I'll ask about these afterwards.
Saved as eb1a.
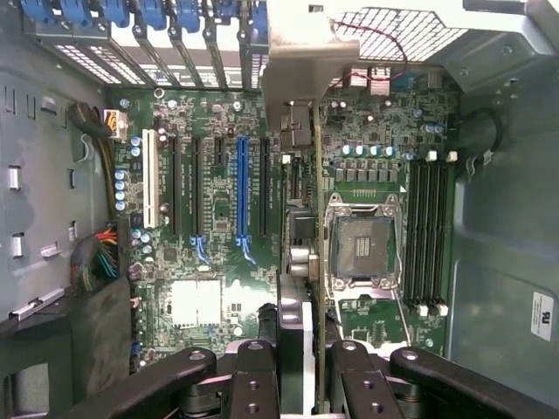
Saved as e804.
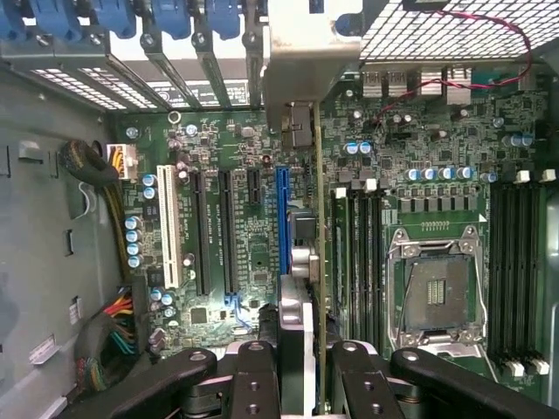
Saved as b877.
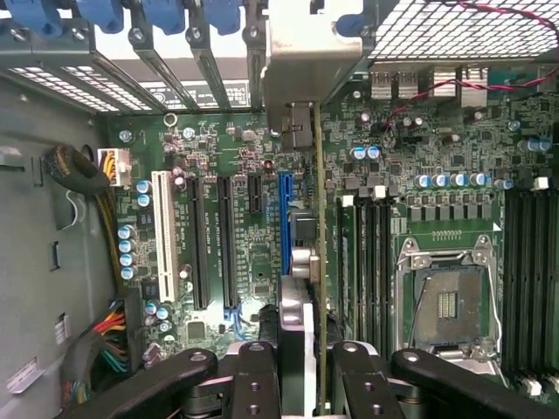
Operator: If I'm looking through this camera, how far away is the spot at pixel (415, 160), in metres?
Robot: approx. 0.240 m
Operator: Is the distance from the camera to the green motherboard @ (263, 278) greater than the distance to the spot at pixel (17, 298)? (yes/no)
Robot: yes
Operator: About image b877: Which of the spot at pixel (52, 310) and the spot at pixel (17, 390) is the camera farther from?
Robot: the spot at pixel (52, 310)
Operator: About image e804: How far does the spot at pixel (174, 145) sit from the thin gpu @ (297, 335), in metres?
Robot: approx. 0.173 m
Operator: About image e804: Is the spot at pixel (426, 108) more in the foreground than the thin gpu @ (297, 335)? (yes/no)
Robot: no
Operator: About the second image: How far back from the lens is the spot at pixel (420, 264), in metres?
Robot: approx. 0.261 m
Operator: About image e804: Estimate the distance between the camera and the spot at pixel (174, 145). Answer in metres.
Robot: approx. 0.237 m
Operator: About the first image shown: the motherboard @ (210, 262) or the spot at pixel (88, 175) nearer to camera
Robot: the spot at pixel (88, 175)
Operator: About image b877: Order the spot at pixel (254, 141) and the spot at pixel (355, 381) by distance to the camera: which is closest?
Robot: the spot at pixel (355, 381)
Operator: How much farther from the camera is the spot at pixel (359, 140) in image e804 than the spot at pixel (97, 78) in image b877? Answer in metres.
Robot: 0.101 m
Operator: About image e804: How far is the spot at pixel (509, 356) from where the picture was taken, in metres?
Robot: approx. 0.264 m
